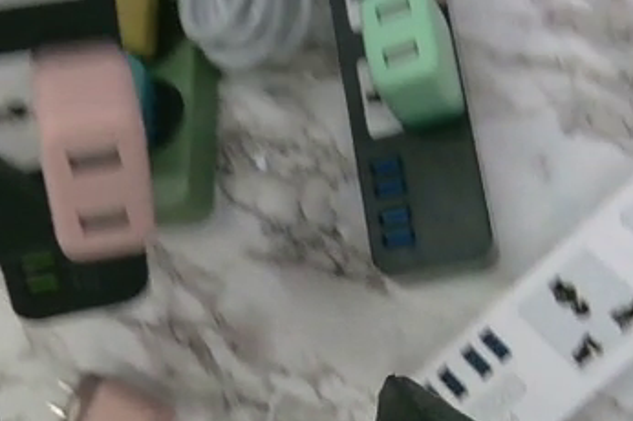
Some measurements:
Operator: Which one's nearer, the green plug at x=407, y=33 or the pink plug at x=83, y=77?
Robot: the pink plug
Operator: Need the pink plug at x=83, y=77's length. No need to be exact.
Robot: 6cm
